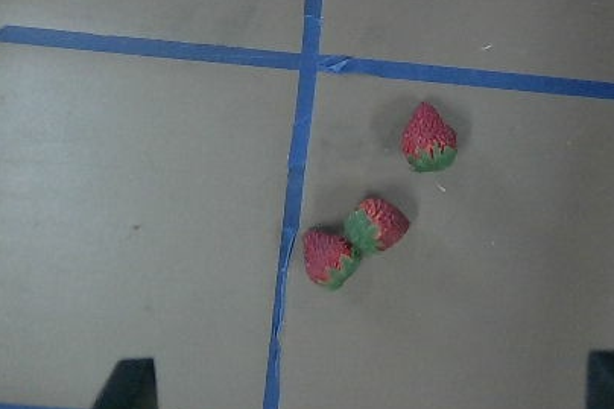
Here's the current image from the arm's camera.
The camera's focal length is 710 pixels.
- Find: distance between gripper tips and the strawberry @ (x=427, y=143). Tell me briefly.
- approx 241mm
